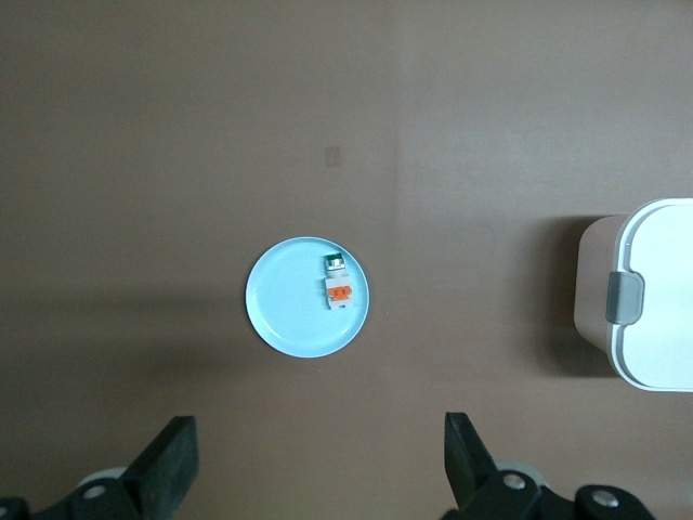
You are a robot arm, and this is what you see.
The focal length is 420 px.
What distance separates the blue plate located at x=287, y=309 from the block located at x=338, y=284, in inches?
4 in
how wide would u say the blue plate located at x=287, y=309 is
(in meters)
0.19 m
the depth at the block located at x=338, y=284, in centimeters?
62 cm
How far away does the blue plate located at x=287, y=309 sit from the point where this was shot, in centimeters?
64 cm
